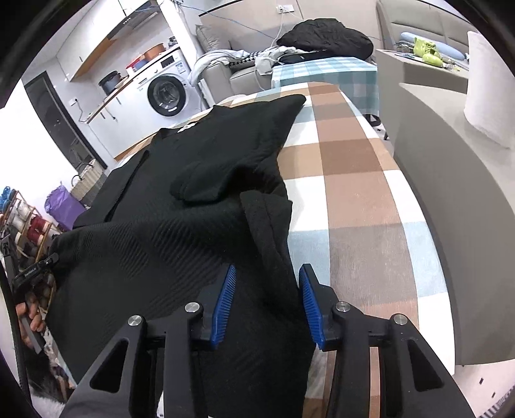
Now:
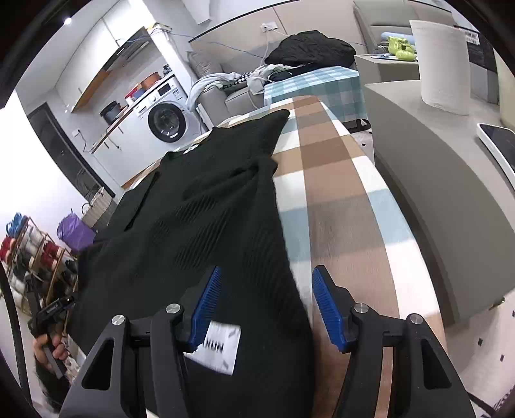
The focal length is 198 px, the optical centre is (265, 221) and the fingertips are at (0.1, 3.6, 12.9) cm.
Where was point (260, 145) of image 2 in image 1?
[271, 135]
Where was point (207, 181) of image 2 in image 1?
[203, 170]
